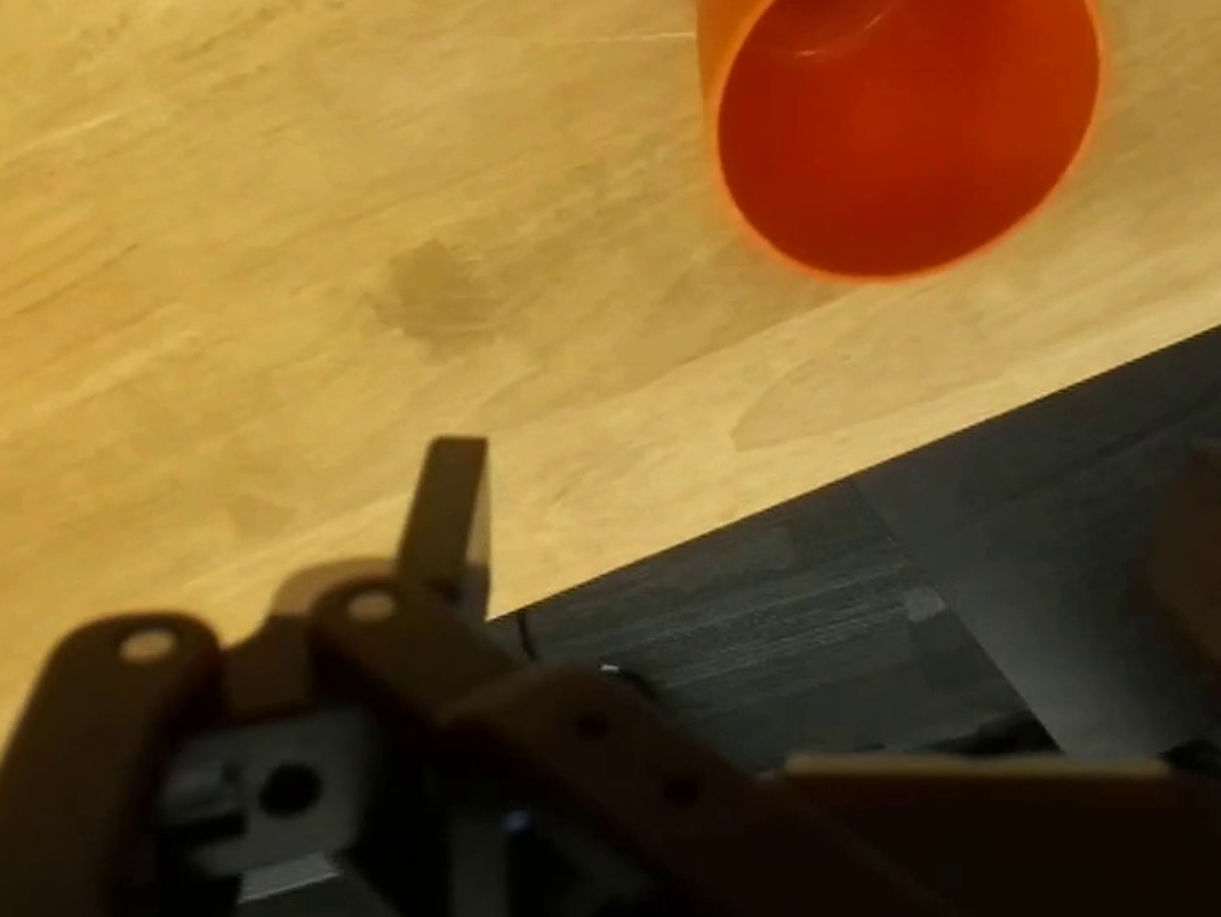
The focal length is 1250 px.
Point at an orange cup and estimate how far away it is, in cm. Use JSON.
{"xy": [895, 26], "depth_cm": 30.1}
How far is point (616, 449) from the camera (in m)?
0.392
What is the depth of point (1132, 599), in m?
0.846
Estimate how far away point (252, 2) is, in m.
0.295
